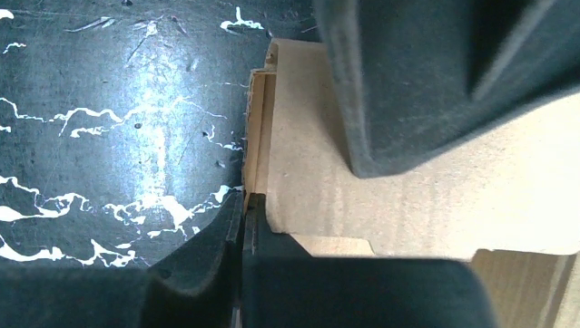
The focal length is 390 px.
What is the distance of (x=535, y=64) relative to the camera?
0.190ft

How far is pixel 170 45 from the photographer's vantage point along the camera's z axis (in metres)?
0.149

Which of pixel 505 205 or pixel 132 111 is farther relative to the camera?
pixel 132 111

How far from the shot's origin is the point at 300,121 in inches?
3.95

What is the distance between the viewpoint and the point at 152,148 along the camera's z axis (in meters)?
0.158

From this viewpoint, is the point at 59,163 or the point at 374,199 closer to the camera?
the point at 374,199

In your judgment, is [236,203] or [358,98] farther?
[236,203]

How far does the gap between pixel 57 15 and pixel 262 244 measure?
4.80 inches

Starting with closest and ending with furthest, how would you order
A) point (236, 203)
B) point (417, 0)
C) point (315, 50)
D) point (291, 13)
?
point (417, 0), point (315, 50), point (236, 203), point (291, 13)

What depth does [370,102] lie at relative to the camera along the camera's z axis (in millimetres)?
68

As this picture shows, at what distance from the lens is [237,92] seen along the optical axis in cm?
15.6

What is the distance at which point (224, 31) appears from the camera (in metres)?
0.149

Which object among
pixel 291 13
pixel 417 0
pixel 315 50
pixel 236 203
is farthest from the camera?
pixel 291 13

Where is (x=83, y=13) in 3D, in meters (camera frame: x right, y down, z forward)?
(-0.078, -0.058, 0.143)

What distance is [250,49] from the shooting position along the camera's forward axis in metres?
0.152

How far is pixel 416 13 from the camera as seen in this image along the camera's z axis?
0.169ft

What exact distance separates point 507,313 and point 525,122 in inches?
2.87

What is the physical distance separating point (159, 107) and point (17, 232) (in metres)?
0.083

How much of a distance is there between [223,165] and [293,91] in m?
0.071

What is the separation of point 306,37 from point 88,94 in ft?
0.292

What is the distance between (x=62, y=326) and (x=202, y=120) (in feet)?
0.434

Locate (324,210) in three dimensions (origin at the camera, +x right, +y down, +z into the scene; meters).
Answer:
(0.009, 0.012, 0.102)

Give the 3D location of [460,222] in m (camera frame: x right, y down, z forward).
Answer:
(0.044, 0.015, 0.105)
